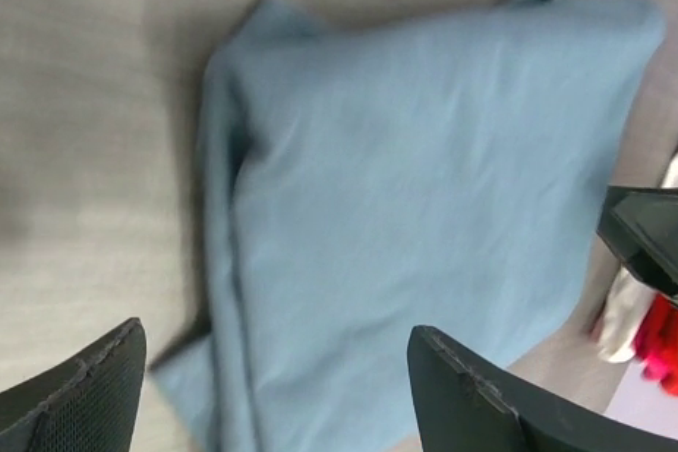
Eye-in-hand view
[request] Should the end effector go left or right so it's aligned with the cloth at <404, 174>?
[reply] right
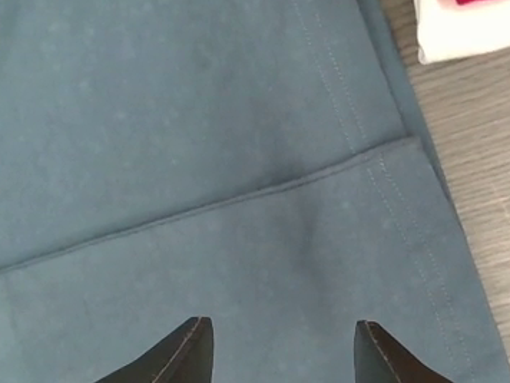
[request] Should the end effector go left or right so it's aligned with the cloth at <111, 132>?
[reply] left
